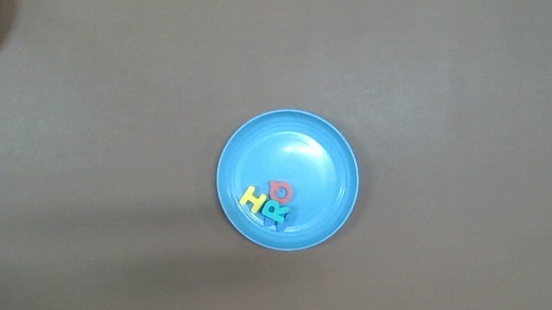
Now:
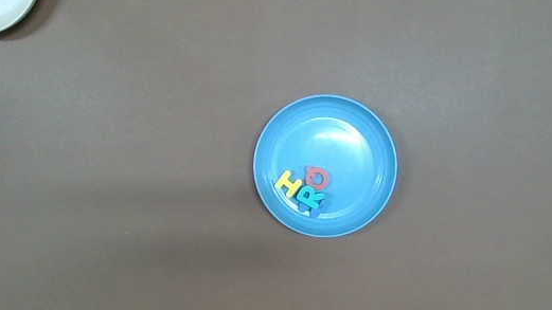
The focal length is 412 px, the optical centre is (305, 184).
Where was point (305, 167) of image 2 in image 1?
[269, 182]
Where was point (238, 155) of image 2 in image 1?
[202, 173]
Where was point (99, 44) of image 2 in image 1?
[54, 69]
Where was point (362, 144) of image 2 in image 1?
[324, 156]
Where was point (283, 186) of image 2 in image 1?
[248, 202]
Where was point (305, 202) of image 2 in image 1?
[271, 216]
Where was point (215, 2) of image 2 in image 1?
[171, 23]
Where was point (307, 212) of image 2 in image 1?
[273, 226]
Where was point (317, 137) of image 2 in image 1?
[279, 151]
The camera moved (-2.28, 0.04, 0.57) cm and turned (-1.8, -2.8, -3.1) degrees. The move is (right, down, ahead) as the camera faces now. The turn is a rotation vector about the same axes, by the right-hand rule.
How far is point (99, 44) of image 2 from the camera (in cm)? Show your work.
Same point in image 1: (54, 69)
Lens distortion: small
Corrected for the turn = (54, 69) rotated by (1.8, 2.8, 3.1) degrees = (85, 46)
Disparity in x = 85 - 99 = -14 px
Pixels from centre = 85 - 305 = -220 px
Depth = (focal length · move right - pixels from centre · move ahead) / disparity = (412 · (-2.28) - (-220) · 0.57) / (-14) = (-939.36 - (-125.4)) / (-14) = -813.96 / (-14) = 58.1 cm
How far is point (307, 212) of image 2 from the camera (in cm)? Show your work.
Same point in image 1: (273, 226)
Lens distortion: small
Corrected for the turn = (273, 226) rotated by (1.8, 2.8, 3.1) degrees = (291, 212)
Disparity in x = 291 - 307 = -16 px
Pixels from centre = 291 - 305 = -14 px
Depth = (focal length · move right - pixels from centre · move ahead) / disparity = (412 · (-2.28) - (-14) · 0.57) / (-16) = (-939.36 - (-7.98)) / (-16) = -931.38 / (-16) = 58.2 cm
